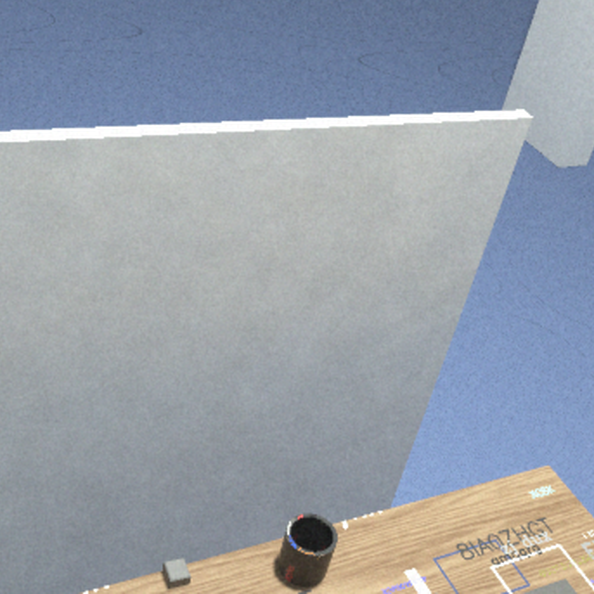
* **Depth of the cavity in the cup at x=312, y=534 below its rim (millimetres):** 47 millimeters
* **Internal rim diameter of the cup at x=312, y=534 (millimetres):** 47 millimeters
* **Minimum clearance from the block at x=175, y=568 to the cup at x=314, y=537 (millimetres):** 99 millimeters
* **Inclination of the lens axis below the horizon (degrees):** 35 degrees
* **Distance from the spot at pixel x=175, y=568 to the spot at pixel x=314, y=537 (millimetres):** 156 millimeters
